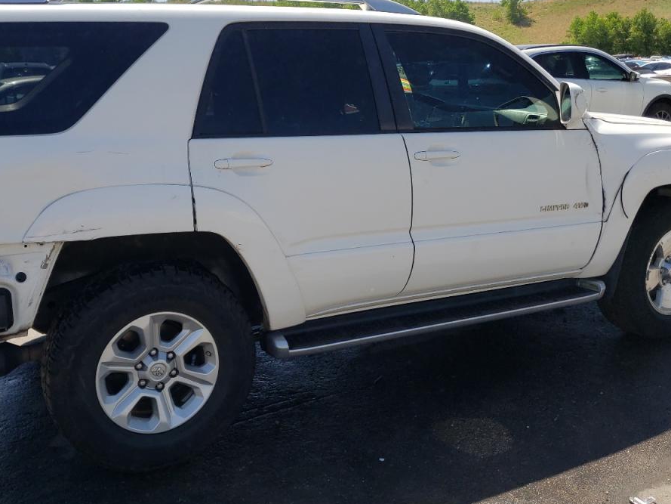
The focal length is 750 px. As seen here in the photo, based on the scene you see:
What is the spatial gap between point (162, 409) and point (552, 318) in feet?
10.5

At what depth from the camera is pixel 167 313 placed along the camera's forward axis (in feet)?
10.6

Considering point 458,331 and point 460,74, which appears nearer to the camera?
point 460,74

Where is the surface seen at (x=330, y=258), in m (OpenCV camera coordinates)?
(-0.02, 0.03, 3.60)

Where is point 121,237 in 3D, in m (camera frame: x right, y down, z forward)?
(-0.96, -0.06, 3.31)

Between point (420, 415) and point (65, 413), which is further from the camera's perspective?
point (420, 415)

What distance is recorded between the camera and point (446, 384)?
4406mm

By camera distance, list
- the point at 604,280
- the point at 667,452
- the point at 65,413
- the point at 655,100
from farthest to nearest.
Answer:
the point at 655,100 → the point at 604,280 → the point at 667,452 → the point at 65,413

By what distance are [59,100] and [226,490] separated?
1.83 meters

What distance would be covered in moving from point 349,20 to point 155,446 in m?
2.26

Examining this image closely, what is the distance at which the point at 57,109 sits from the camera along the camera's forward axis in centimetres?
307

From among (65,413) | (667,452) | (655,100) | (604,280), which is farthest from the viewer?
(655,100)

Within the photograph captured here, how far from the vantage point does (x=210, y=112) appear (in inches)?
132

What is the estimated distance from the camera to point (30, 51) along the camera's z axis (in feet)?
10.1

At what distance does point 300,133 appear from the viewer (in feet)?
11.5

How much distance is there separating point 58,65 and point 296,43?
1.14 meters

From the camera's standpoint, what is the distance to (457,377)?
177 inches

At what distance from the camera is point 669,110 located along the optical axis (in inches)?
561

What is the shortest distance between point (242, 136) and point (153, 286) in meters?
0.78

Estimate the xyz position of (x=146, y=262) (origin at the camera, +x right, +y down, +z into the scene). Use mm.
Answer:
(-842, 47, 3297)

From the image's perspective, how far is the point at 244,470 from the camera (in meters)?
3.47

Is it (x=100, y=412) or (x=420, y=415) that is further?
(x=420, y=415)

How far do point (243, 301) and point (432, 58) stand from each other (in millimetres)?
1648
